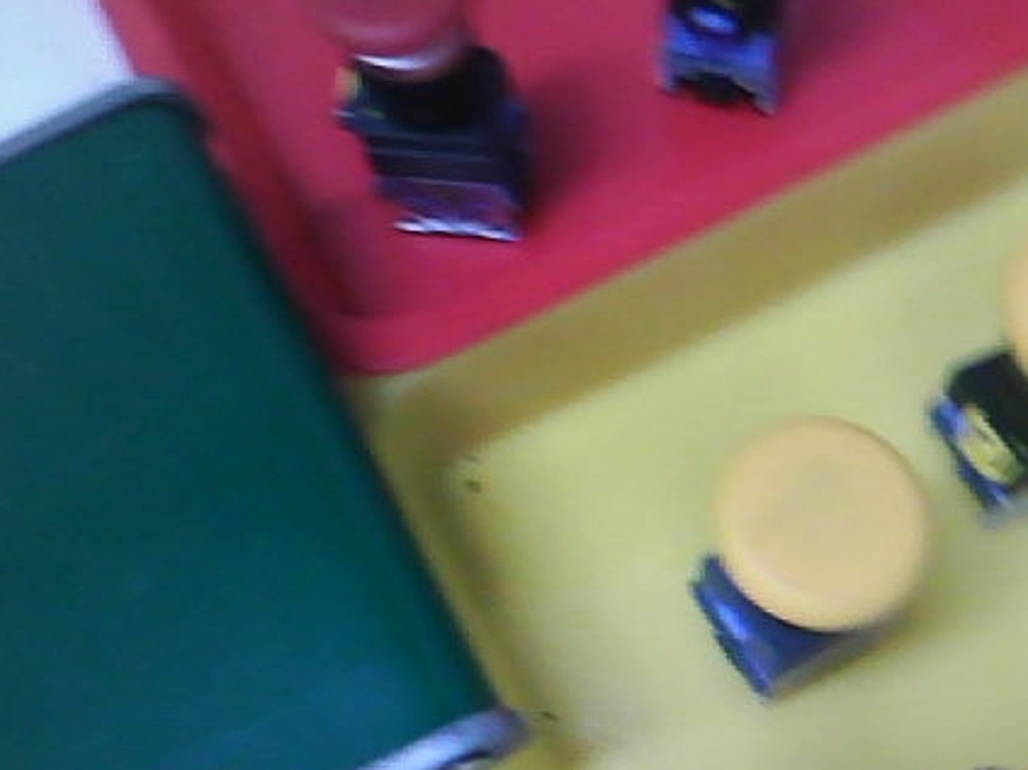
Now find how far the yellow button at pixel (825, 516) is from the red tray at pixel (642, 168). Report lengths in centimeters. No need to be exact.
15 cm or so.
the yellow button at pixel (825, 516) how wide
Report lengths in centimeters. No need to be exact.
My estimate is 4 cm.
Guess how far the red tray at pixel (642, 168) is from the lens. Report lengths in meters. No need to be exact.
The depth is 0.32 m.
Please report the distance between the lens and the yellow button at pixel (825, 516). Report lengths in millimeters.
212 mm from the camera.
